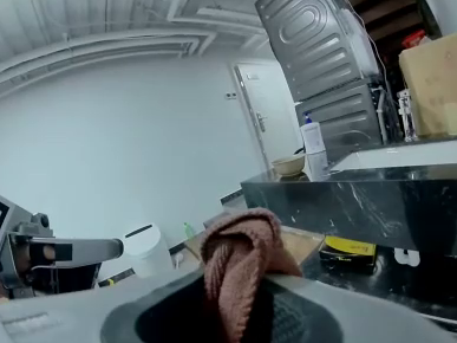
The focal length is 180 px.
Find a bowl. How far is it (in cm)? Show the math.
Pixel: (289, 166)
Opposite edges: (274, 170), (304, 163)
Size in pixels = √((304 − 274)² + (170 − 163)²) = 31 px
Physical size ≈ 9.4 cm
Distance = focal length × physical size ÷ size in pixels = 180 × 9.4 ÷ 31 = 54.6 cm
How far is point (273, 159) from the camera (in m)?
3.03
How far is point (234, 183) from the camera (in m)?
2.65
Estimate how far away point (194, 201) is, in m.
2.33
